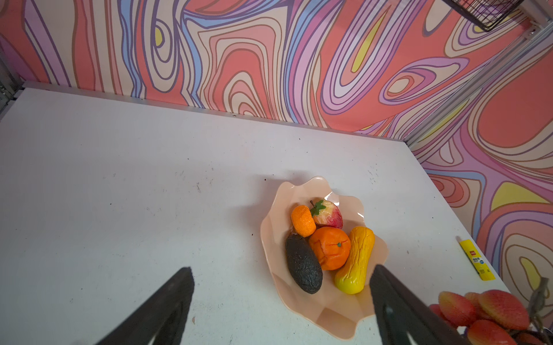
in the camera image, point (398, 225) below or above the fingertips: above
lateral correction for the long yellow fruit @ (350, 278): right
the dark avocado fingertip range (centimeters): 24
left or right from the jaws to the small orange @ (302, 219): right
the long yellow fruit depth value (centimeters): 32
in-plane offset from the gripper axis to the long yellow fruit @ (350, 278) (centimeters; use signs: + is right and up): (12, -21)
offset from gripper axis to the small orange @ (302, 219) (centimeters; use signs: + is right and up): (5, -15)
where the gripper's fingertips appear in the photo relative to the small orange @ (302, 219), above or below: below
